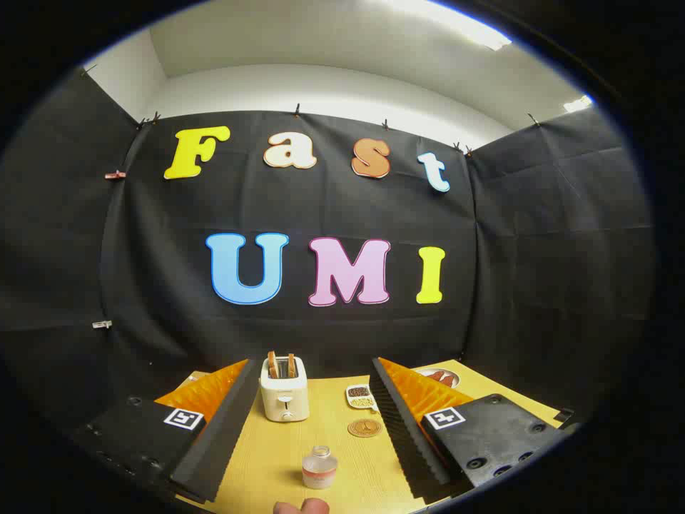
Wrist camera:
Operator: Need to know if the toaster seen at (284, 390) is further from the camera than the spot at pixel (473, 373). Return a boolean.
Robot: False
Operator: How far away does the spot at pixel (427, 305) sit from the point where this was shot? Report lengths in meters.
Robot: 1.080 meters
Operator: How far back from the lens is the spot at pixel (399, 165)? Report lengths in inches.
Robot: 43.5 inches
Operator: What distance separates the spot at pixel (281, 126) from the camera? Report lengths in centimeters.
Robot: 92.6 centimeters
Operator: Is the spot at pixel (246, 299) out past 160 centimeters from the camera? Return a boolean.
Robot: False
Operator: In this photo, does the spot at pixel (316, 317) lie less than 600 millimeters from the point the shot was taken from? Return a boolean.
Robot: False
